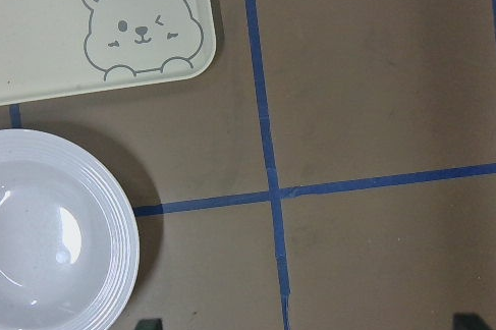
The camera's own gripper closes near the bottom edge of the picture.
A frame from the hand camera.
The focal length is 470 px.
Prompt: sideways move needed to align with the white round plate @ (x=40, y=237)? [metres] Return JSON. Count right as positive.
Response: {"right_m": -0.242}

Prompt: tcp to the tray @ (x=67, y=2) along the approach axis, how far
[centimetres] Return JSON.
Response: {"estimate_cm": 31.8}

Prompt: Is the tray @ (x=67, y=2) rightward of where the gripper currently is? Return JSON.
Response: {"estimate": false}

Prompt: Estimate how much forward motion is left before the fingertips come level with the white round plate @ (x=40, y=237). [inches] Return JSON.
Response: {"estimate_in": 12.1}

